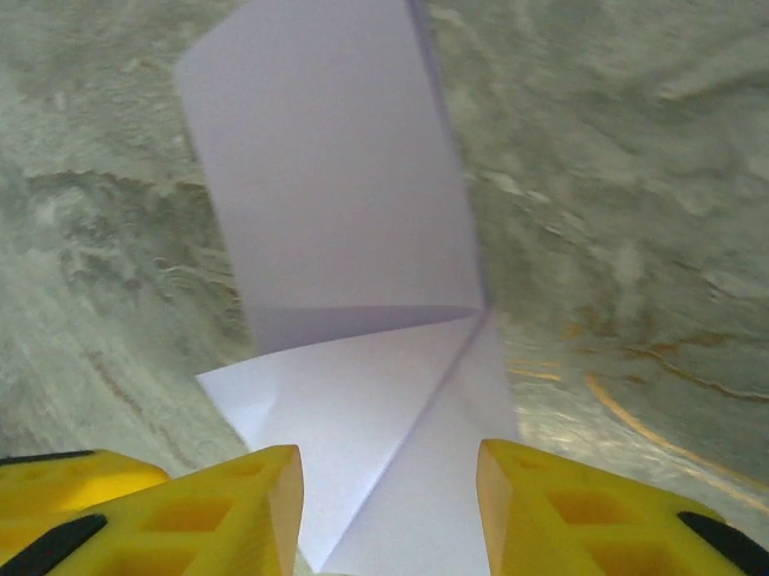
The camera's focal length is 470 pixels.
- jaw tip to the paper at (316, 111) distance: 10.2 cm
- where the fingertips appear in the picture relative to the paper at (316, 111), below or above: below
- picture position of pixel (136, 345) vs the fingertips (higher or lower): higher
